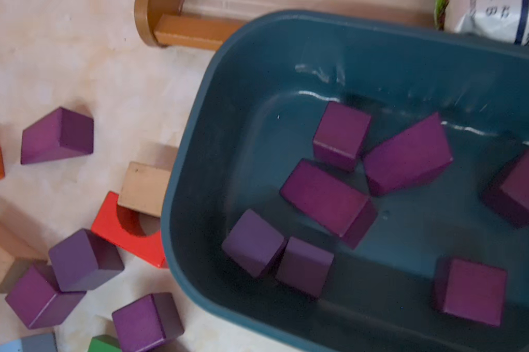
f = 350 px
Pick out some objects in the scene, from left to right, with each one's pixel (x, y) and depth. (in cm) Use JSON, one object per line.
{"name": "orange block", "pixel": [120, 226], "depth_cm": 23.1}
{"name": "natural wooden block", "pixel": [143, 190], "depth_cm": 23.3}

